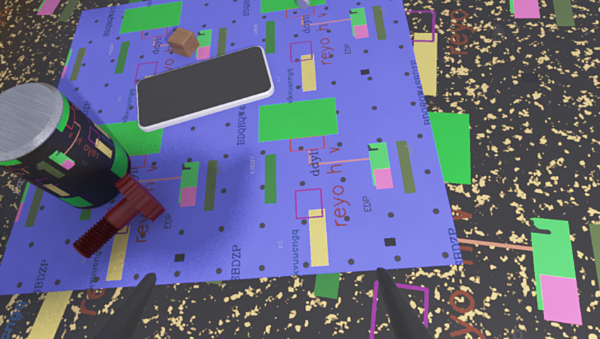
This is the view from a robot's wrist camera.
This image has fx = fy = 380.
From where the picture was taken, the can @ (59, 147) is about 300 mm away.
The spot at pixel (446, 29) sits 420 mm from the camera.
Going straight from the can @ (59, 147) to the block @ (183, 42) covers 194 mm.
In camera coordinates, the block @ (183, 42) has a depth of 436 mm.
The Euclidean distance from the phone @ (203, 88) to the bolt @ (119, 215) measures 162 mm.
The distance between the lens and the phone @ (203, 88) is 419 mm.
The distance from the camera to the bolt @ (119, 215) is 335 mm.
